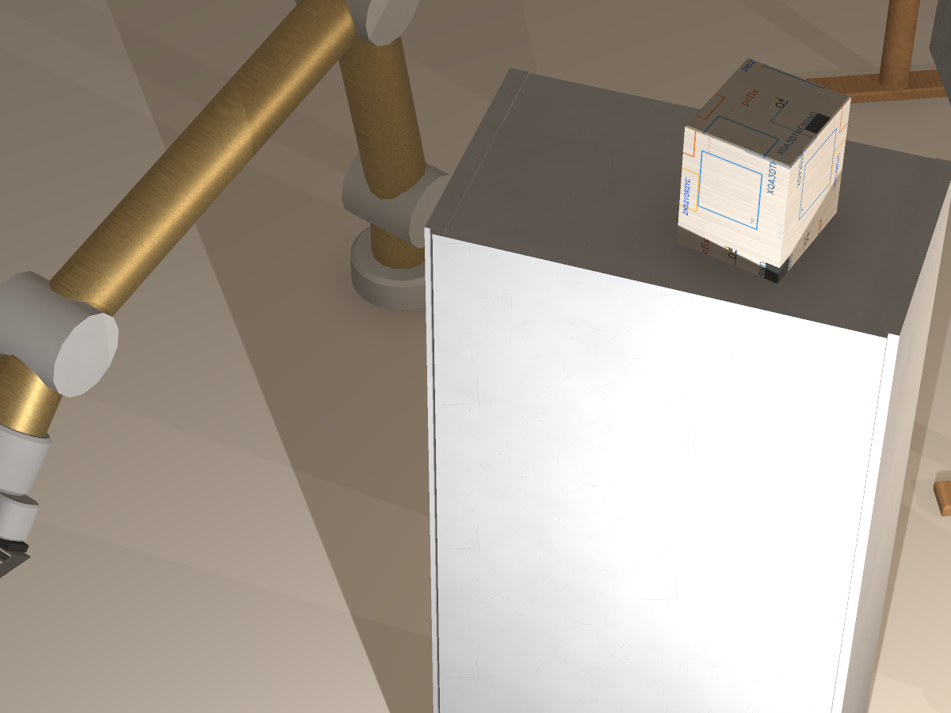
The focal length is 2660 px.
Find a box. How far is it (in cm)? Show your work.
Position in the image: (761, 169)
Endpoints: (725, 261), (796, 76)
Span in pixels = sqrt((796 - 725)^2 + (261 - 76)^2) = 198 px
Physical span: about 10.8 cm
Depth = focal length * physical span / span in pixels = 2660 * 10.8 / 198 = 145.1 cm
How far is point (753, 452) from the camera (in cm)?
151.9
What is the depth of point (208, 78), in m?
2.50
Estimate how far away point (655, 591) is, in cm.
162.9
